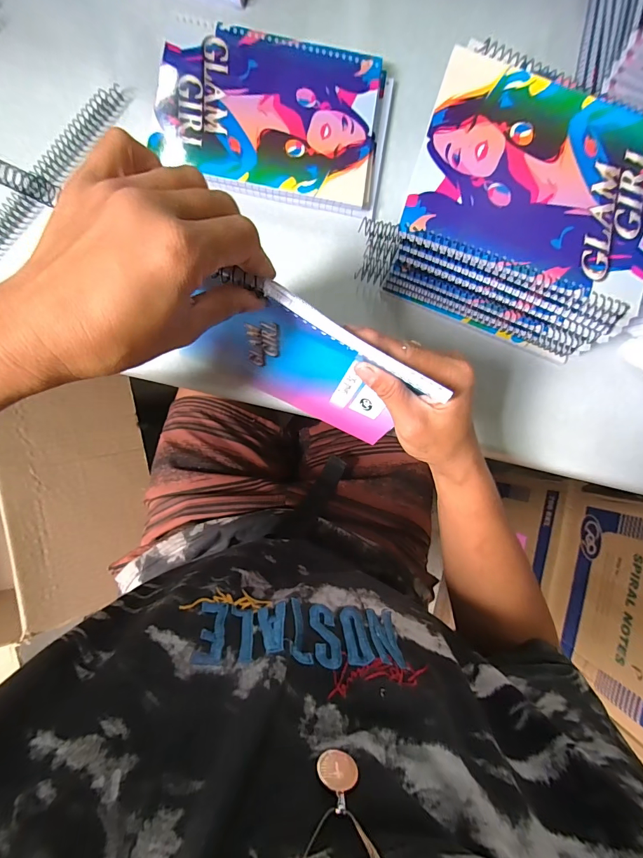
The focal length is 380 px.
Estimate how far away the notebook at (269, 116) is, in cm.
35.4
